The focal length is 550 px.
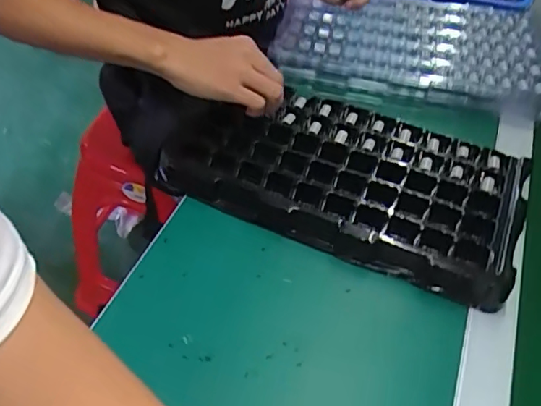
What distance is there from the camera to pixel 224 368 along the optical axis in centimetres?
44.8

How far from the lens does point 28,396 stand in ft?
0.789

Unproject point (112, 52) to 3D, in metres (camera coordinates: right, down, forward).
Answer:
(-0.163, -0.155, 0.556)

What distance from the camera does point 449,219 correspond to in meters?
0.549

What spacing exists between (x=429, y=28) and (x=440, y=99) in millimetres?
144

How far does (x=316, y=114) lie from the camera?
64.1 cm

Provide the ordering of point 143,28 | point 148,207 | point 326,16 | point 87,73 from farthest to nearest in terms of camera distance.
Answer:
point 87,73, point 148,207, point 326,16, point 143,28

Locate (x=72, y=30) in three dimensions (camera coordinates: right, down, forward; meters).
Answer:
(-0.200, -0.175, 0.545)

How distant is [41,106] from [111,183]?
25.98 inches

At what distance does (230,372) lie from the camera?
0.446m

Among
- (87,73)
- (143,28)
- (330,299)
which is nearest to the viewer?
(330,299)

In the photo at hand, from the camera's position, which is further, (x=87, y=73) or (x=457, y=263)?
(x=87, y=73)

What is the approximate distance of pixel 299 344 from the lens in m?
0.466

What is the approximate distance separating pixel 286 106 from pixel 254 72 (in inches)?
3.85

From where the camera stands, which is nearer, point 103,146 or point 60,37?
point 60,37

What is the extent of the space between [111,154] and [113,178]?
0.046 metres

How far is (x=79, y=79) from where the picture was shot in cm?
140.9

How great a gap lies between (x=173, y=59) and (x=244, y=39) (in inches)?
3.42

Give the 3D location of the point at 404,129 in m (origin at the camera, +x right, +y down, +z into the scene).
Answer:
(0.152, -0.083, 0.634)

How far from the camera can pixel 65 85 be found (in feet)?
4.739

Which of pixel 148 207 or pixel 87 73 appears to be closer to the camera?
pixel 148 207

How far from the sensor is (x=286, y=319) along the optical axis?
0.480 m

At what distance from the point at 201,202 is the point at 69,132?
3.448ft
